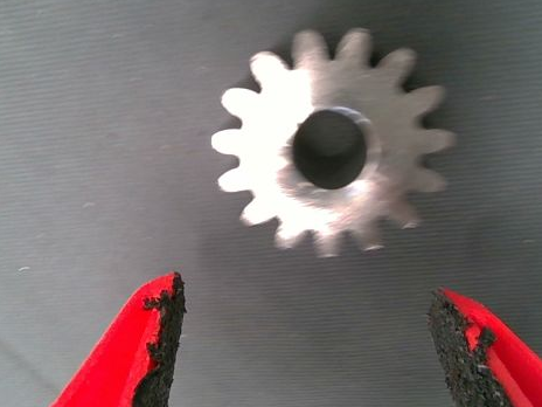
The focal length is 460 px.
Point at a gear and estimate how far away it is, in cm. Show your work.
Pixel: (329, 146)
Edge pixels: (314, 32), (348, 230)
Apparent size = sqrt((348 - 314)^2 + (230 - 32)^2) = 201 px
Actual size: about 3.6 cm
Distance = focal length * actual size / apparent size = 460 * 3.6 / 201 = 8.2 cm
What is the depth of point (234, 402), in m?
0.132
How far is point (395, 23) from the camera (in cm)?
9.4
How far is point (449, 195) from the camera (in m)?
0.106
